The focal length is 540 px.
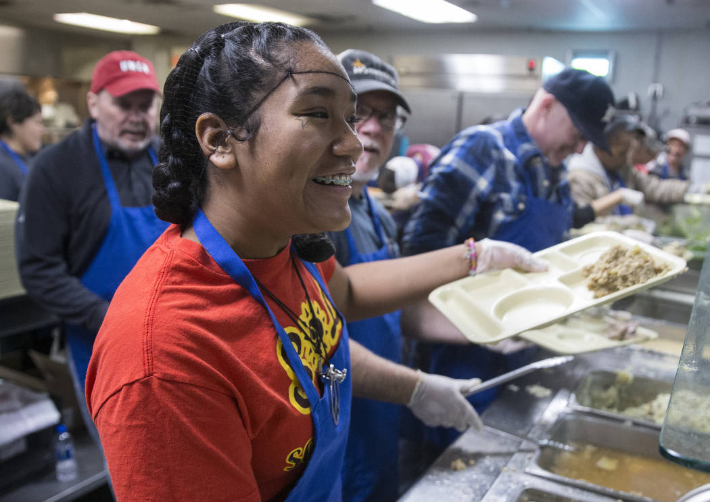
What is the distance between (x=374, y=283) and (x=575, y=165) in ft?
8.47

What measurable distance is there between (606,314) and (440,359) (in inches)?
24.7

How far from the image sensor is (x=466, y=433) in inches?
55.8

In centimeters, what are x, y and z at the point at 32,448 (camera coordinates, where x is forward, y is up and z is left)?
(219, -80, 131)

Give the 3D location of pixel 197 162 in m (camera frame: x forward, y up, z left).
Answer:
(0.80, 0.13, 0.23)

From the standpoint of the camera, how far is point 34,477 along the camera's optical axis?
2.18 m

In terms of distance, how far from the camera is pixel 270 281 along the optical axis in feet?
2.81

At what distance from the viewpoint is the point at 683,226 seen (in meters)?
3.43

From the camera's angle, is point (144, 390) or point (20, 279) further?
point (20, 279)

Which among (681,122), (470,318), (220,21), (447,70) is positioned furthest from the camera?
(681,122)

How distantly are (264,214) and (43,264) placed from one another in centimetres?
131

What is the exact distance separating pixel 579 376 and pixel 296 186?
4.62 ft

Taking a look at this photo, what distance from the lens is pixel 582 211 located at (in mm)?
2719

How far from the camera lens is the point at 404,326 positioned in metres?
1.67

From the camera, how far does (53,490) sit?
7.03ft

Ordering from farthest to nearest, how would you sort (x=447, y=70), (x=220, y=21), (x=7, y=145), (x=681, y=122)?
(x=681, y=122), (x=447, y=70), (x=7, y=145), (x=220, y=21)

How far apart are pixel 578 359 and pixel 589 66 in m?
6.38

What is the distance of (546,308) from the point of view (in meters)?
1.32

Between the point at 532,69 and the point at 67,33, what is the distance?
3449 millimetres

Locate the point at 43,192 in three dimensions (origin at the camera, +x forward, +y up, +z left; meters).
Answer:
(1.72, 0.19, 0.99)

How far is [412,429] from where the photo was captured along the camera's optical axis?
183 cm

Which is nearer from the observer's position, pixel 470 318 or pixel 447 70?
pixel 470 318

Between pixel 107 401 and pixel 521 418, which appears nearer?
pixel 107 401
